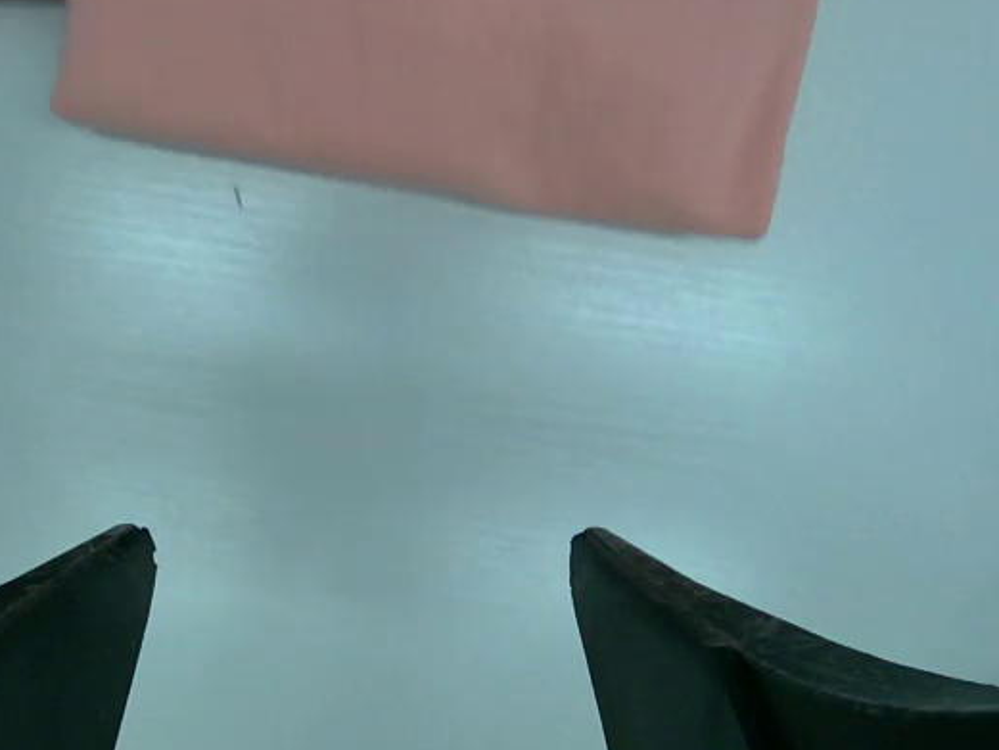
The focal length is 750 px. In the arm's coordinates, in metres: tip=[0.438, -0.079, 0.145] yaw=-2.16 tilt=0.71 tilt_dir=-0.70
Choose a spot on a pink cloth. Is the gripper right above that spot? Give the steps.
Pink cloth: at (603, 104)
Where the gripper would land: (342, 438)
Gap right in the image ≈ 0.089 m
Gap up in the image ≈ 0.114 m
Image right, in the arm's axes = (cos(yaw), sin(yaw)) = (cos(-2.16), sin(-2.16)) = (-0.556, -0.831)
Image up, in the arm's axes = (-sin(yaw), cos(yaw)) = (0.831, -0.556)
Move = gap right * image right + gap up * image up = 0.089 * (-0.556, -0.831) + 0.114 * (0.831, -0.556) = (0.045, -0.137) m
New position = tip + move = (0.438, -0.079) + (0.045, -0.137) = (0.483, -0.216) m
Length of the move = sqrt(0.045^2 + (-0.137)^2) = 0.144 m
Lined up (within 0.02 m)? 0.144 >= 0.02, so no
